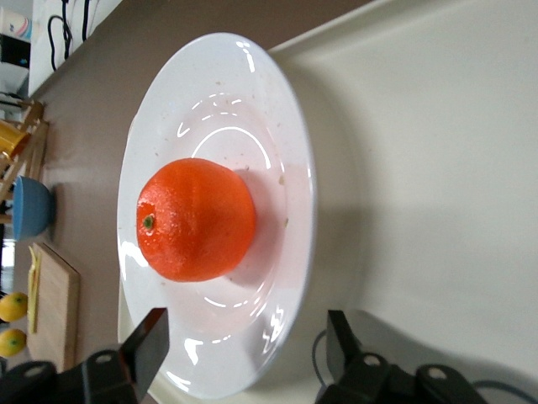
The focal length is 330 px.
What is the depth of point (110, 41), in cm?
44.0
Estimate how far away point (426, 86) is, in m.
0.135
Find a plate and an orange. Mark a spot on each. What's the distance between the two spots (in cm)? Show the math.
Plate: pixel (253, 101), depth ≈ 18.5 cm
Orange: pixel (194, 220), depth ≈ 16.0 cm
Gap in the image plane ≈ 7.2 cm
Depth gap = 18.5 - 16.0 = 2.5 cm
Distance = sqrt(gap in the image plane^2 + depth gap^2) = sqrt(7.2^2 + 2.5^2) = 7.6 cm
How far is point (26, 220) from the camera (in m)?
0.607
